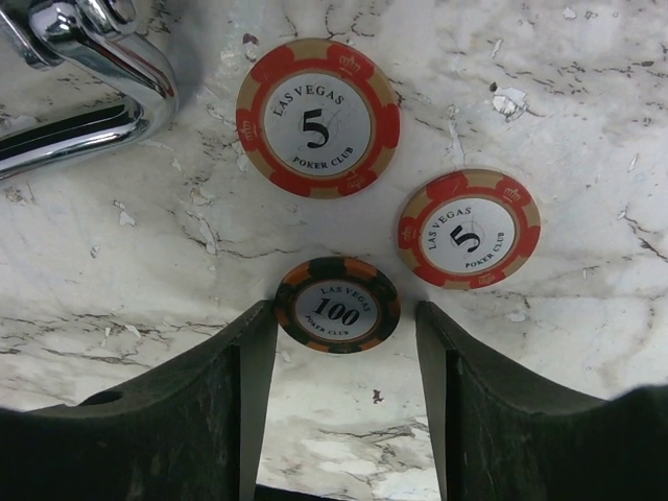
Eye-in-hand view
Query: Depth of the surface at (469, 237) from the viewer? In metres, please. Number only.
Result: 0.128
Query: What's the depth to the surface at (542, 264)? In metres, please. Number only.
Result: 0.133
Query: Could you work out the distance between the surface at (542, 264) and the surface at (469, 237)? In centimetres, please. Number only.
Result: 2.6
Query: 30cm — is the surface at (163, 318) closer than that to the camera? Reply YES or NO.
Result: YES.
